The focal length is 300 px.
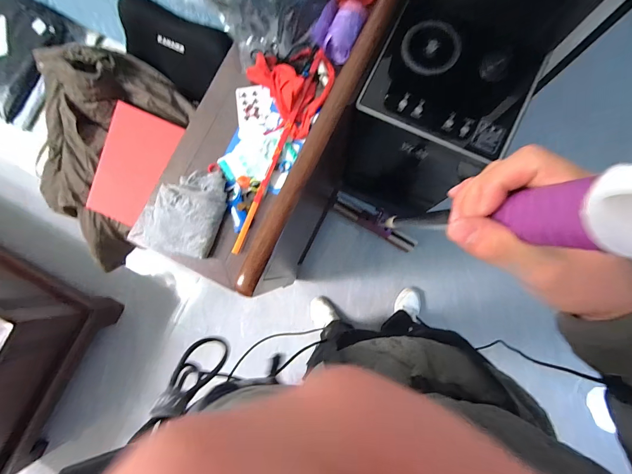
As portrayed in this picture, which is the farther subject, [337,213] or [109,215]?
[337,213]

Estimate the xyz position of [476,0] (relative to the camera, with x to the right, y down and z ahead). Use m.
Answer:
(0.366, -0.537, 0.686)

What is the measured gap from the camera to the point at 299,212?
100.0cm

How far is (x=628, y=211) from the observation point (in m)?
0.111

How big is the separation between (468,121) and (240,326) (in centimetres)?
111.1

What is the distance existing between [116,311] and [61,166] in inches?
27.90

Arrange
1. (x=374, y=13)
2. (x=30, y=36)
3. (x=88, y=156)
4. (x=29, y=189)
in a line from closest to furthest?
(x=374, y=13) → (x=88, y=156) → (x=30, y=36) → (x=29, y=189)

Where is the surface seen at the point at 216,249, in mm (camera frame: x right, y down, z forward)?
(-202, 25, 608)

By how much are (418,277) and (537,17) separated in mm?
880

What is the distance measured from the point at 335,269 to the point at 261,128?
2.528 feet

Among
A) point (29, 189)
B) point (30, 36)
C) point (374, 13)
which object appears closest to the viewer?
point (374, 13)

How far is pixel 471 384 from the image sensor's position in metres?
0.351

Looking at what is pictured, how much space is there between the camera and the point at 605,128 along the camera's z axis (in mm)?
1613

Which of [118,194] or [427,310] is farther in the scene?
[427,310]

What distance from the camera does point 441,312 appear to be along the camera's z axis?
1257mm

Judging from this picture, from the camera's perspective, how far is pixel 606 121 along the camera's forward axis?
160.0 centimetres

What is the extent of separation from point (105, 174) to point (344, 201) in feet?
2.604

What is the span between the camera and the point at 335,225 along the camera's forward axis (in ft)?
4.090

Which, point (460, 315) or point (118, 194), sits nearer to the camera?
point (118, 194)

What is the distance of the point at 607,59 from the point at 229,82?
6.291 feet

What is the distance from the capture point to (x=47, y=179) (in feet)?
2.704

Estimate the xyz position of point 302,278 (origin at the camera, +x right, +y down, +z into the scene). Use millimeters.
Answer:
(-58, 176, 1275)

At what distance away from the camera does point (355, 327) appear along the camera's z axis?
1255mm
